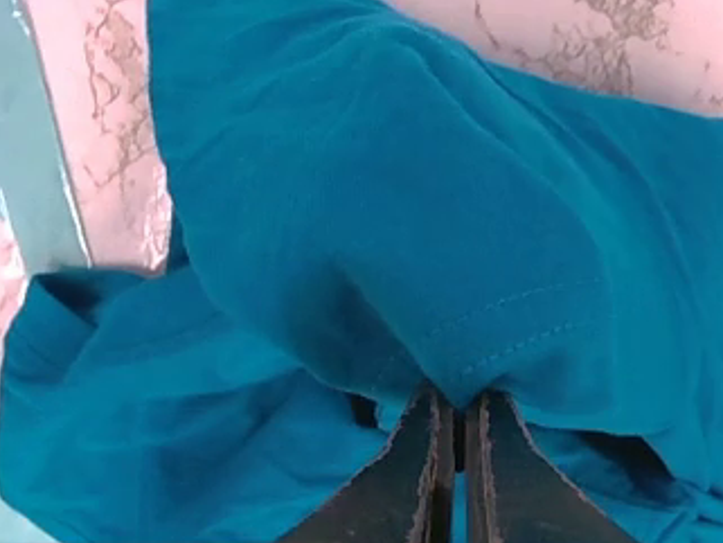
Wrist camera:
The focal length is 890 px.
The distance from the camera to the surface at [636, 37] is 0.286 m.
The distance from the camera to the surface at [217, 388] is 0.280 m.
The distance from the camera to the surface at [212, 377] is 0.276 m.
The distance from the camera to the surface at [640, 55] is 0.287 m.
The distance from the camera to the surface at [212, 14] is 0.261 m.
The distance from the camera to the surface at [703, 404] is 0.291 m.
